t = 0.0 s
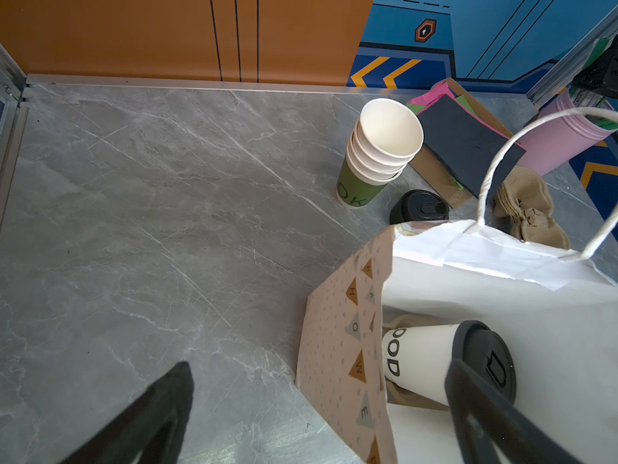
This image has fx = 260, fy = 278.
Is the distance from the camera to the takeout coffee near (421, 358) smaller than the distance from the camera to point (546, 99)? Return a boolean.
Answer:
True
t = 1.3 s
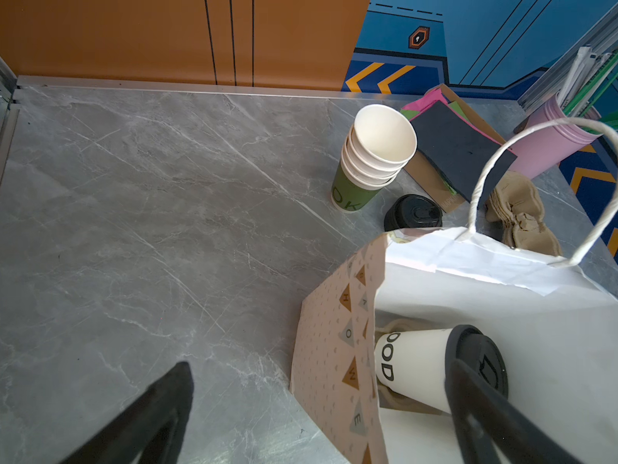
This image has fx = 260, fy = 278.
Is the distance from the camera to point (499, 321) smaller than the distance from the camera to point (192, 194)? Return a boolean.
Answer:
True
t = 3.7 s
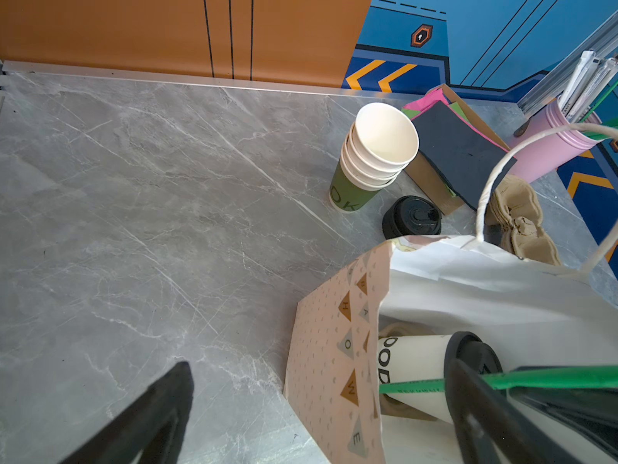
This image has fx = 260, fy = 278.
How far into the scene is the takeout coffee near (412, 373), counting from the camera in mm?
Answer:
275 mm.
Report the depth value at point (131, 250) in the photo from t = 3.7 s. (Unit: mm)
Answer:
362 mm.
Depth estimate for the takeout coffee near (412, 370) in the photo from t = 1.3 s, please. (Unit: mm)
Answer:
282 mm.
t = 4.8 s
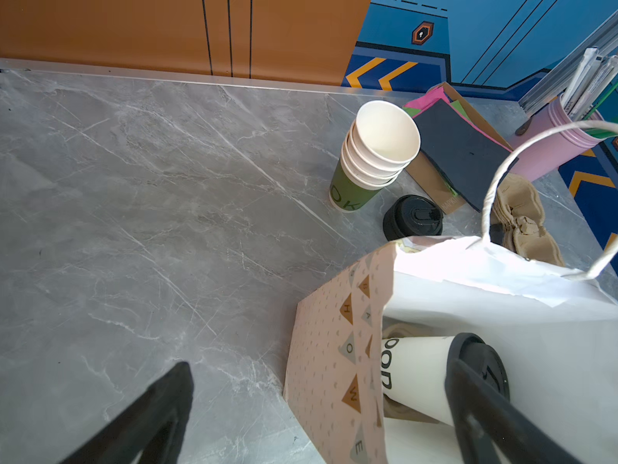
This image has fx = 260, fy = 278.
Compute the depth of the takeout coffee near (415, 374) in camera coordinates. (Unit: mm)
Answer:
269 mm.
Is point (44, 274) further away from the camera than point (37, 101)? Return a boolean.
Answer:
False
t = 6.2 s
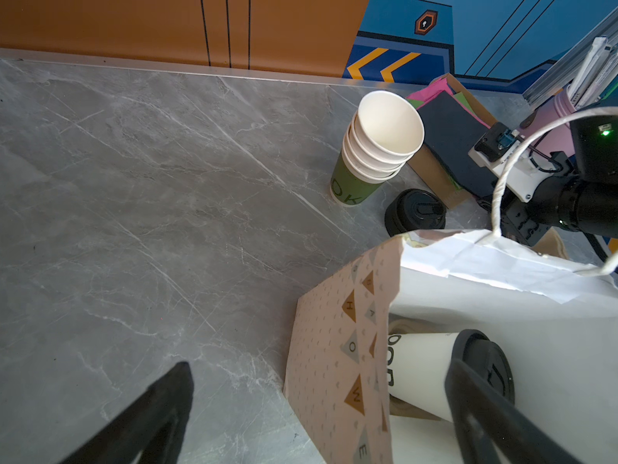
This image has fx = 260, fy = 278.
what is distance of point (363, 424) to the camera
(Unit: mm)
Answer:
120 mm.
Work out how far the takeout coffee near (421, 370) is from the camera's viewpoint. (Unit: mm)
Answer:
260 mm.
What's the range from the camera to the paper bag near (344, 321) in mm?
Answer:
166 mm.
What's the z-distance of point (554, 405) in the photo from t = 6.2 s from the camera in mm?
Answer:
217 mm.
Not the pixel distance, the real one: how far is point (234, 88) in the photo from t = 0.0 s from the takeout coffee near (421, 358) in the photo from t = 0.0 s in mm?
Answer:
528 mm.
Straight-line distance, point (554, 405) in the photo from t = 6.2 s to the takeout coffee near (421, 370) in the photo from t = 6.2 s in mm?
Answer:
108 mm.
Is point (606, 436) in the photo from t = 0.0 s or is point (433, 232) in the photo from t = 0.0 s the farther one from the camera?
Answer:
Point (606, 436) in the photo from t = 0.0 s.
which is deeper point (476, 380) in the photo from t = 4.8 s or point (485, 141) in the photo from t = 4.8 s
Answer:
Point (485, 141) in the photo from t = 4.8 s.
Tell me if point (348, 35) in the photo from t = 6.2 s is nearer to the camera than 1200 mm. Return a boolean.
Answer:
True
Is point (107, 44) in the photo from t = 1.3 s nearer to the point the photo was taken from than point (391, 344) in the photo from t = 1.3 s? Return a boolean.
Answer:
False
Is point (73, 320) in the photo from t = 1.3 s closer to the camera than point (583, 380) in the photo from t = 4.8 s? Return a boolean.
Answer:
False
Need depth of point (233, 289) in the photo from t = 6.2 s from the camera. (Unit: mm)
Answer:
359 mm.
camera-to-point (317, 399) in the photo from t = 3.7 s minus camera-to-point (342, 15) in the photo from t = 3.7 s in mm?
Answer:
-271 mm.
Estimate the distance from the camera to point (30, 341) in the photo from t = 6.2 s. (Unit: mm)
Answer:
298 mm.
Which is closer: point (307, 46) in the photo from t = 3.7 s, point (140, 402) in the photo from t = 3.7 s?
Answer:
Point (140, 402) in the photo from t = 3.7 s.
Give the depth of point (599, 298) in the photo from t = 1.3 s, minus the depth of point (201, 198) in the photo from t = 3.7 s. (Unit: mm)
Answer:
-217 mm.
